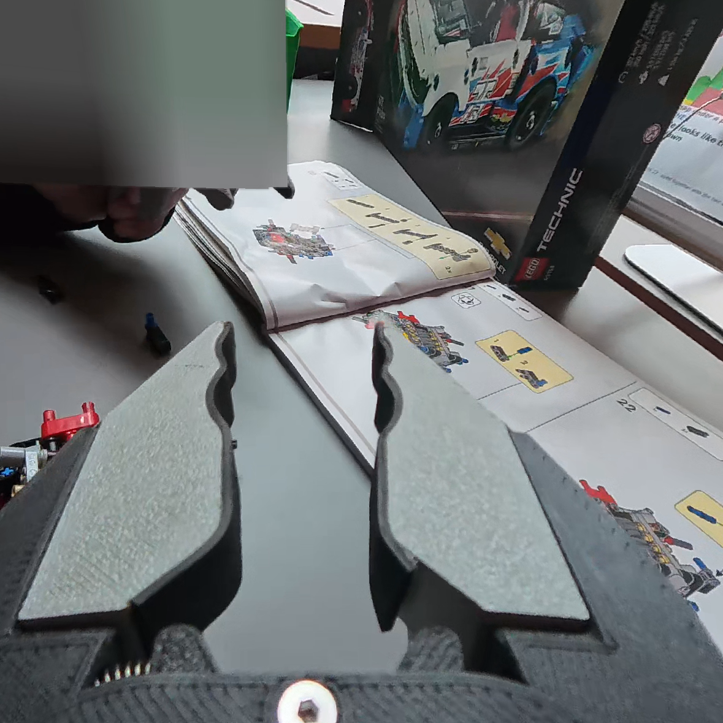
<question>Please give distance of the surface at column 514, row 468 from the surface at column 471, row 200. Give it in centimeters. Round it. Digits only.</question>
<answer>39</answer>
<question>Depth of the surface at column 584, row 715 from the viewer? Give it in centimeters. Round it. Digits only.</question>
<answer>6</answer>
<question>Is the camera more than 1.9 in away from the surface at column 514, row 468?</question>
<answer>Yes</answer>
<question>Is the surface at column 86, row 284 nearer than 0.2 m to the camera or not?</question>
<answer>No</answer>
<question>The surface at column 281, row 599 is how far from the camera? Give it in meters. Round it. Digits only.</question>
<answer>0.18</answer>
